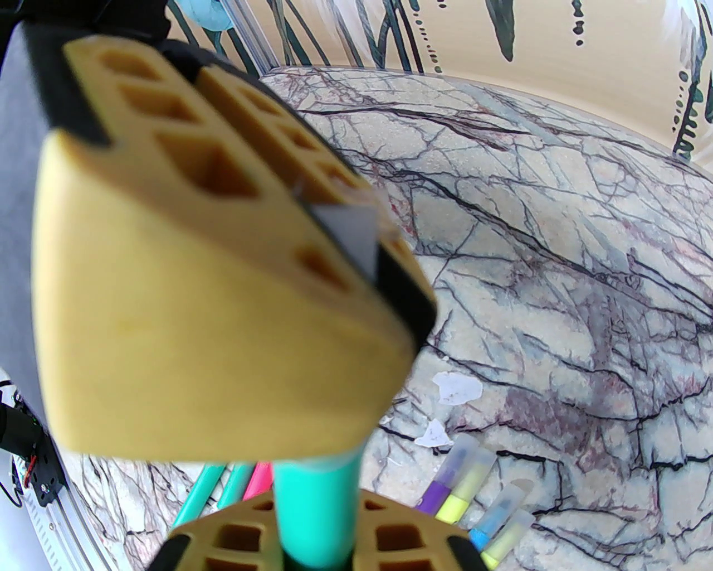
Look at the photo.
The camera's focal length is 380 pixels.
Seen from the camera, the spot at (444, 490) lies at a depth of 0.196 m.
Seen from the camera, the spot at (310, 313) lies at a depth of 0.031 m.
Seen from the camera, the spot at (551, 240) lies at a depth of 0.267 m.
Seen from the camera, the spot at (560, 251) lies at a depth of 0.259 m.
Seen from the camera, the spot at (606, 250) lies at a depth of 0.240 m.
